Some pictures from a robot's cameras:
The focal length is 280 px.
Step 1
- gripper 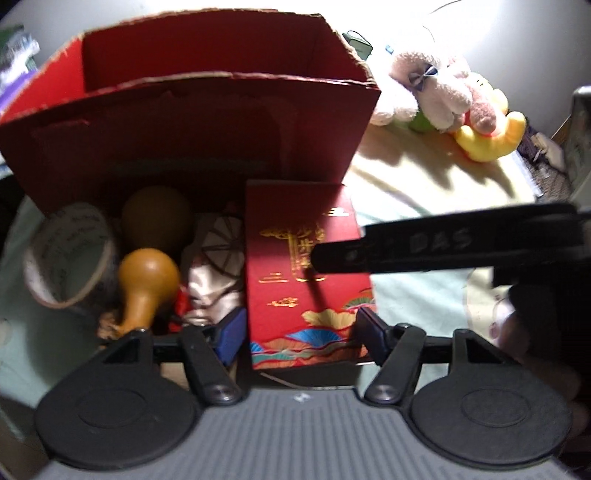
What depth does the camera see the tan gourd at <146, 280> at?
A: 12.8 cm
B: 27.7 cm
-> A
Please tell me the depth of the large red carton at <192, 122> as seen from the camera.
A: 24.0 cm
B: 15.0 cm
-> B
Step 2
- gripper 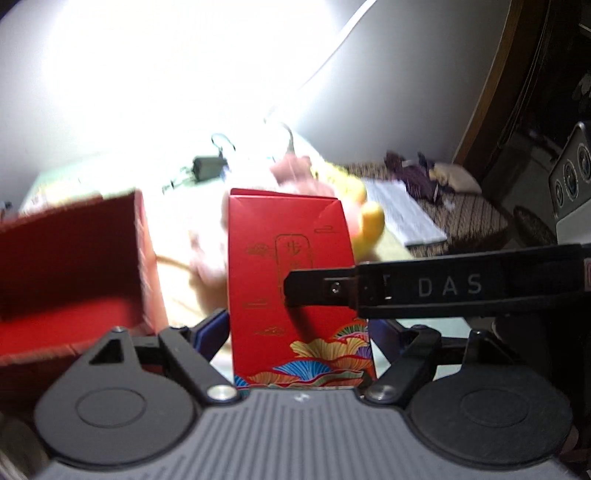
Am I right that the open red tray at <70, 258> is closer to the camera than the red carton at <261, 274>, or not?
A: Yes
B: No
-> B
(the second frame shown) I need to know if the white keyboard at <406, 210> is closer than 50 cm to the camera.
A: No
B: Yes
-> A
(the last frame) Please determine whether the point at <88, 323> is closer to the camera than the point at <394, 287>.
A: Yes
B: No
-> B
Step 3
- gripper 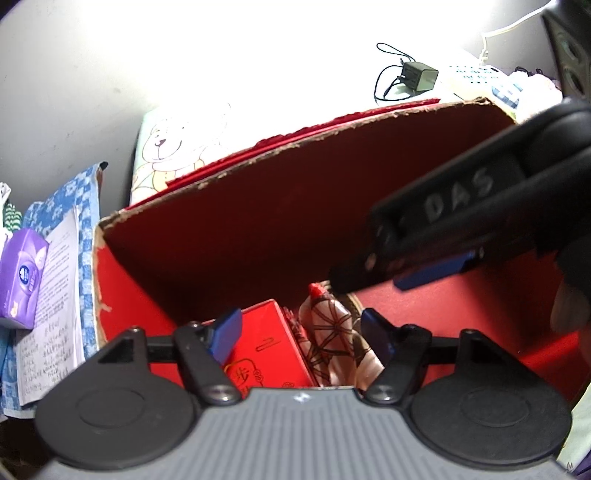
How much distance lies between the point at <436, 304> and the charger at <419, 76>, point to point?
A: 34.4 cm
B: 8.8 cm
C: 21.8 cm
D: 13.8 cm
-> A
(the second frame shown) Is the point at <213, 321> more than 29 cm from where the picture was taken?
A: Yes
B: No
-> B
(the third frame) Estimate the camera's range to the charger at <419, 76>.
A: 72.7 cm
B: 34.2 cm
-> B
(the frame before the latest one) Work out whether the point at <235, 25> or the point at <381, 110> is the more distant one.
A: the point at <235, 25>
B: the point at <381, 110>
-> B
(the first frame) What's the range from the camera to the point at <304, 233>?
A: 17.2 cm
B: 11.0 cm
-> A
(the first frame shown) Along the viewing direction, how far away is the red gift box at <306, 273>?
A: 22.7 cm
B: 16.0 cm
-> B
